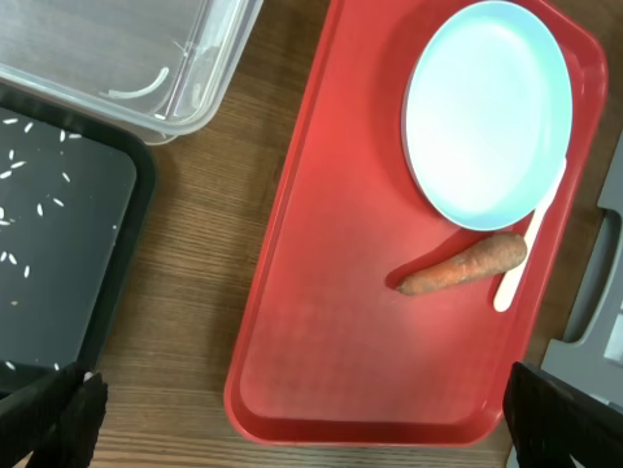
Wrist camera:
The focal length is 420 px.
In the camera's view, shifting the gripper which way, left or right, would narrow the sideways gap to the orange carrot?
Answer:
Right.
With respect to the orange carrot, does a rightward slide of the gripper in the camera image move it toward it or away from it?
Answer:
Toward it.
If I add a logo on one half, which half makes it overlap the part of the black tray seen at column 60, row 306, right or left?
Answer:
Left.
